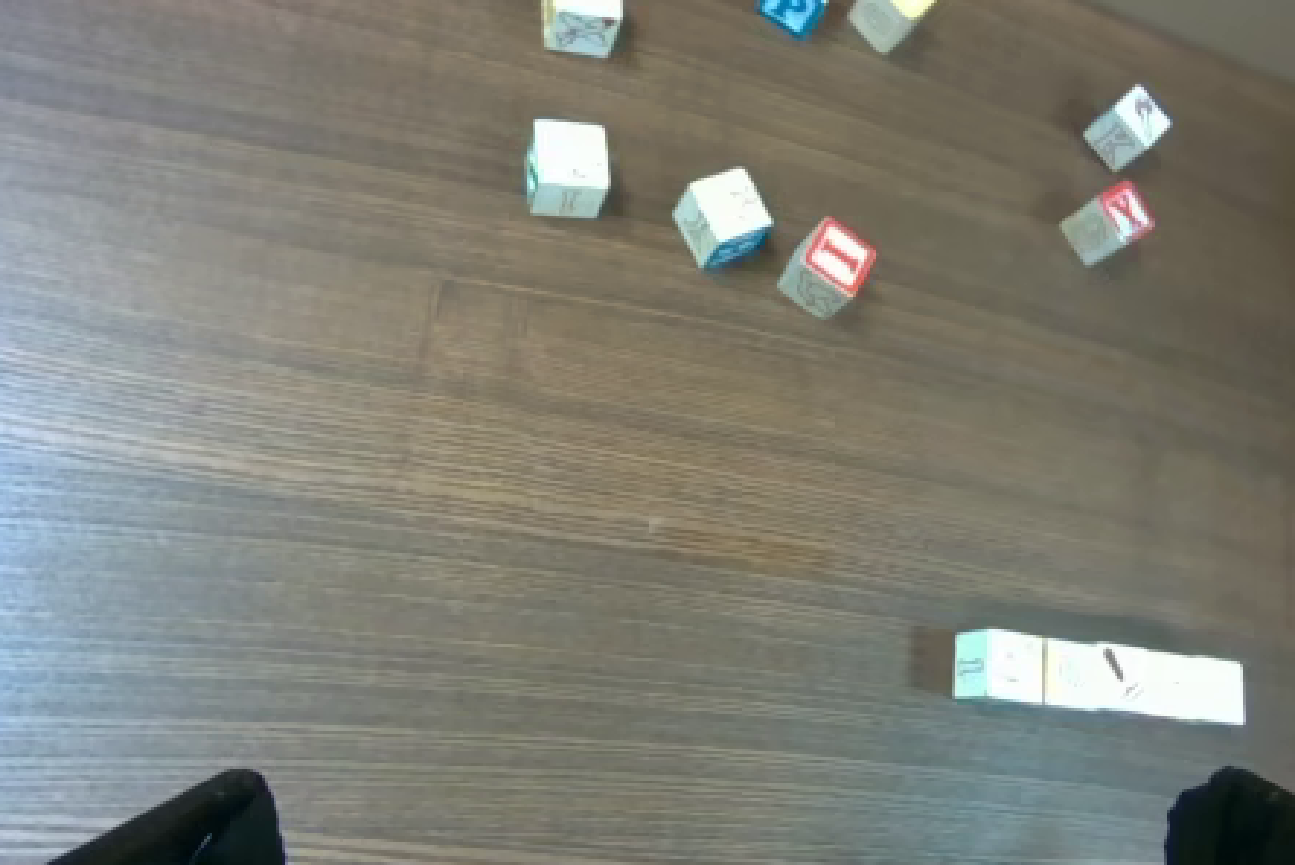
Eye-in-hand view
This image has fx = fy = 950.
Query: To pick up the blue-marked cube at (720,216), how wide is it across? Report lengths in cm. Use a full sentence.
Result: The physical width of the blue-marked cube at (720,216) comes out to 3.8cm.
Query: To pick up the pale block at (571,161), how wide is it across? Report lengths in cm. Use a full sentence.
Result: The physical width of the pale block at (571,161) comes out to 3.5cm.
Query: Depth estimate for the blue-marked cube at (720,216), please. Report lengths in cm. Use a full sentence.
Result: From where the picture was taken, the blue-marked cube at (720,216) is about 42.0cm away.
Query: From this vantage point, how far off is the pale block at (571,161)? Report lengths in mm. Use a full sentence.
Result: The pale block at (571,161) appears at a camera distance of 400mm.
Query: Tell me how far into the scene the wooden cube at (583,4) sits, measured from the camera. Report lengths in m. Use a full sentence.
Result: The camera sees the wooden cube at (583,4) at a depth of 0.421m.
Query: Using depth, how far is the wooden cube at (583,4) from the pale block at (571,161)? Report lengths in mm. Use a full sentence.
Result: The segment joining the wooden cube at (583,4) and the pale block at (571,161) has a length of 81mm.
